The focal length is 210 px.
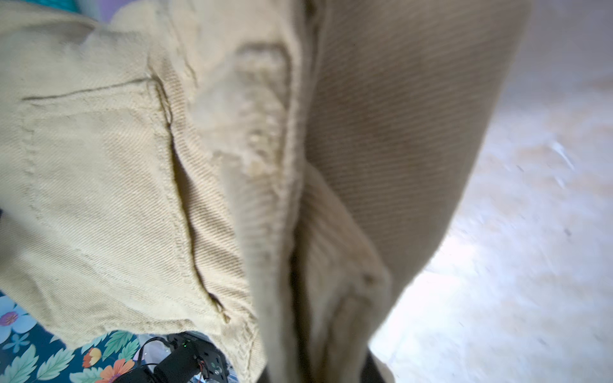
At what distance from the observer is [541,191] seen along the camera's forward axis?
15.3cm

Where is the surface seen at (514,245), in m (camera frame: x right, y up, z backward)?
(0.160, -0.041, -0.167)

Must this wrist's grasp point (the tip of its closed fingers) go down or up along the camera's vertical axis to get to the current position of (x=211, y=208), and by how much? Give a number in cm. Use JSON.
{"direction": "up", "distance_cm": 4.2}

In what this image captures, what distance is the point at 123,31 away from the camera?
10.1cm

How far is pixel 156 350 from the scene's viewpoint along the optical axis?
1.534 feet

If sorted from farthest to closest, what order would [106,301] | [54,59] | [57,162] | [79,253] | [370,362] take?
[106,301] → [79,253] → [57,162] → [54,59] → [370,362]

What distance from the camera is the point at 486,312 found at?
18.5 centimetres

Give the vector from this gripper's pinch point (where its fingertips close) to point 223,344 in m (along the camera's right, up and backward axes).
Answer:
(-0.061, -0.044, -0.046)

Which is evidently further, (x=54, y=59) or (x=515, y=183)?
(x=515, y=183)

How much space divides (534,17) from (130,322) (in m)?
0.37

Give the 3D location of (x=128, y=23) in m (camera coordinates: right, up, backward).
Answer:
(-0.084, 0.072, -0.100)

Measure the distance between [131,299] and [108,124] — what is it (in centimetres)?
12.7

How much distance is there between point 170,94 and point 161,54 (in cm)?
1.5

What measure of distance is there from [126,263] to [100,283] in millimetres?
59

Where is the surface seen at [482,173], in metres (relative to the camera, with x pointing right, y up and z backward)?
(0.135, 0.011, -0.167)

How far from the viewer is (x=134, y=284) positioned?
14.9 cm

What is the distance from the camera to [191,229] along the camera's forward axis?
0.396ft

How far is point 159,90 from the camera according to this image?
9.6cm

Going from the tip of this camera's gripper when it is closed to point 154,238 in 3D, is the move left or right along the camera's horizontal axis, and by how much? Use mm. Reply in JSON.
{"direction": "left", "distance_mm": 97}

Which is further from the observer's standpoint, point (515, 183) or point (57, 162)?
point (515, 183)

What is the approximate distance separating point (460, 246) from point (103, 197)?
0.27 meters

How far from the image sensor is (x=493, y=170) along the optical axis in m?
0.16

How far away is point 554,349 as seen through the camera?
6.63 inches

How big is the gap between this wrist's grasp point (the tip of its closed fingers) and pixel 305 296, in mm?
34

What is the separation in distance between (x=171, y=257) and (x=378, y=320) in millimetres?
122

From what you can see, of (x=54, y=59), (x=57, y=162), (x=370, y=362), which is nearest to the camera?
(x=370, y=362)

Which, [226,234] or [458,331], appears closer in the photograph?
[226,234]
